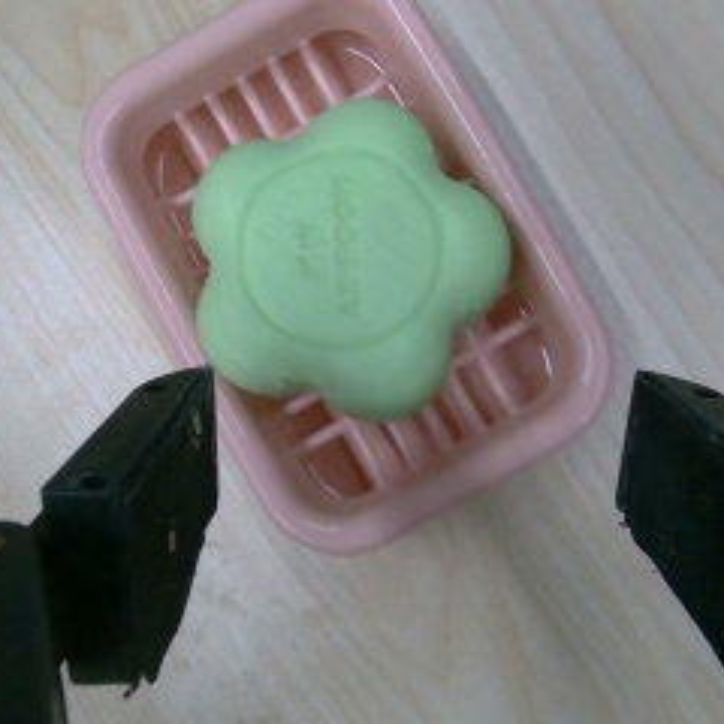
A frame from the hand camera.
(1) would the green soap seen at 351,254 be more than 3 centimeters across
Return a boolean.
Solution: True
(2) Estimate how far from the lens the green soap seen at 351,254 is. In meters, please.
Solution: 0.126 meters
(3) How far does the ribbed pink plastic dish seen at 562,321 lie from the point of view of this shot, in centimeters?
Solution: 13.9 centimeters
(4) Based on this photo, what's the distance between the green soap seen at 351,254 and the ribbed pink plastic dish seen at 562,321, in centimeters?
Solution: 4.8 centimeters
